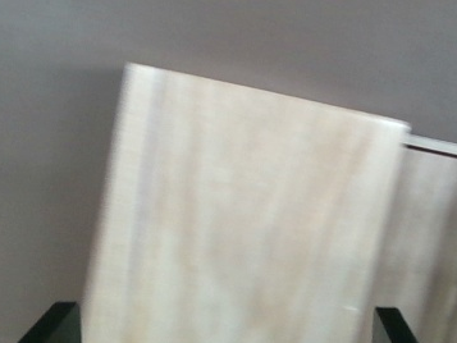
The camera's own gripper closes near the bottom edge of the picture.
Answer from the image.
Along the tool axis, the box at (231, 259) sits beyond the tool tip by 0.294 m.
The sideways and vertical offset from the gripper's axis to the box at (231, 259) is 0.016 m to the left and 0.068 m down.
